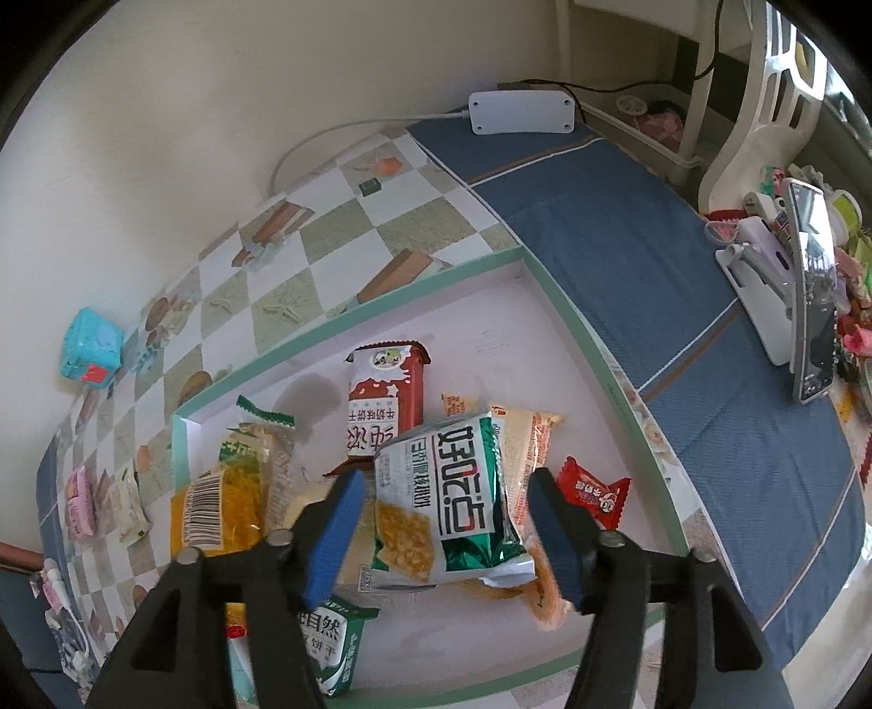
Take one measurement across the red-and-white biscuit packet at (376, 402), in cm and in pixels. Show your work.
Actual span ≈ 4.3 cm
Edge pixels: (347, 401), (422, 404)
Span in the image = √((422 - 347)² + (404 - 401)²) = 75 px
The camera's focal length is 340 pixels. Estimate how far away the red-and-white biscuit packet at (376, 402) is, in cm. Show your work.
Distance = focal length · actual span / span in the image = 340 · 4.3 / 75 = 19.5 cm
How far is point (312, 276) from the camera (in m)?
0.259
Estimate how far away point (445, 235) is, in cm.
24.6
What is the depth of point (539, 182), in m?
0.256
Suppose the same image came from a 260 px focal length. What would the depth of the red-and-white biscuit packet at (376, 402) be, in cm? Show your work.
Distance = focal length · actual span / span in the image = 260 · 4.3 / 75 = 14.9 cm
